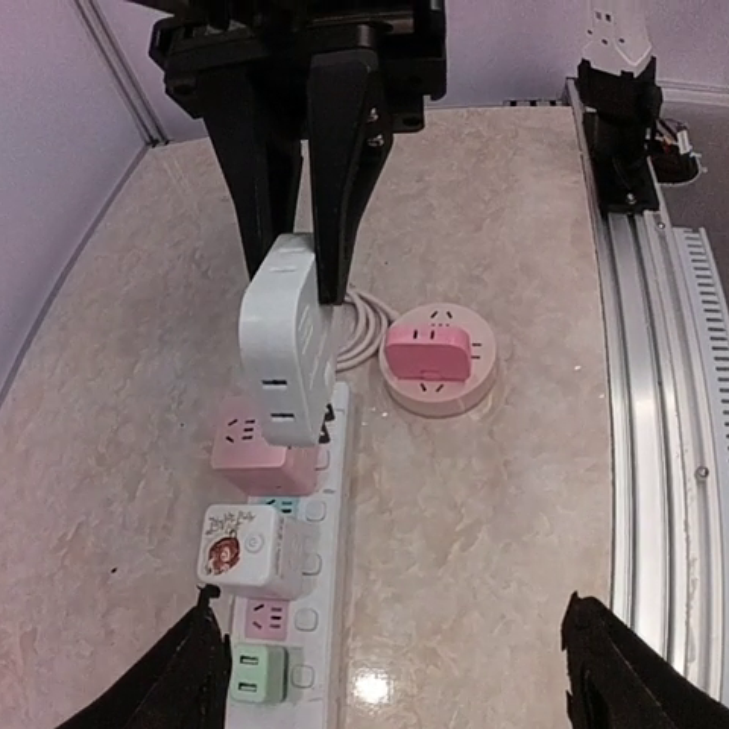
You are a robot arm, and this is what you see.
Prompt: What move, in mm along the camera axes (x right, y up, z backward), would bring the gripper's fingertips exactly to the pink adapter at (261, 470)?
Response: (-89, -22, -268)

